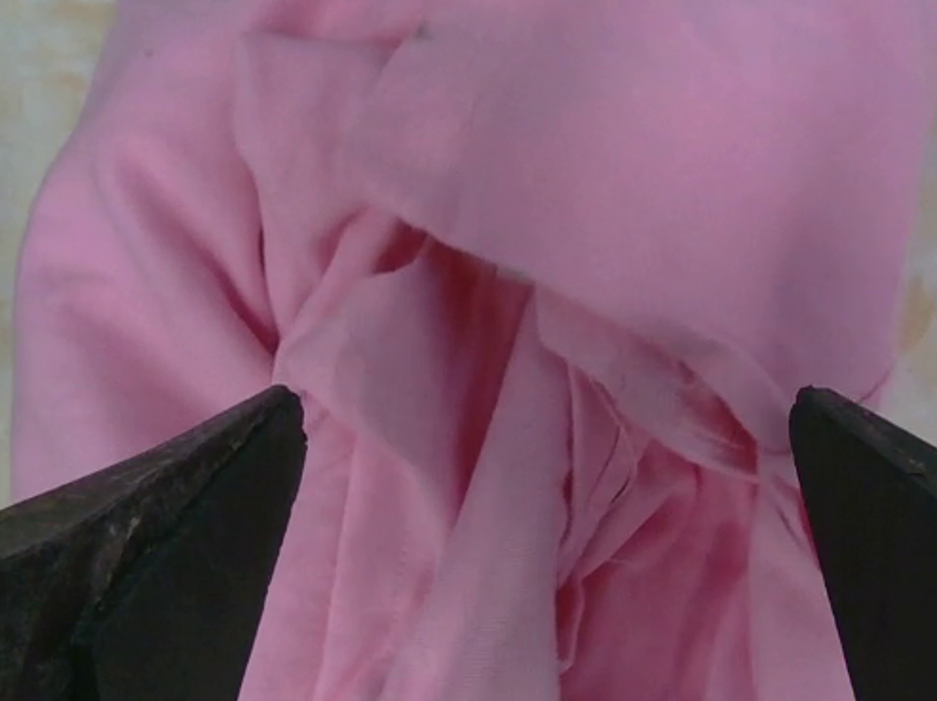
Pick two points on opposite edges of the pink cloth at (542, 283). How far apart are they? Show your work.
True span ≈ 21.2 cm
Edges: (18, 283), (901, 283)
Span in the image = 901 - 18 = 883 px
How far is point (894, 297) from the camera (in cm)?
19.8
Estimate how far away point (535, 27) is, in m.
0.18
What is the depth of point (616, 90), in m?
0.18
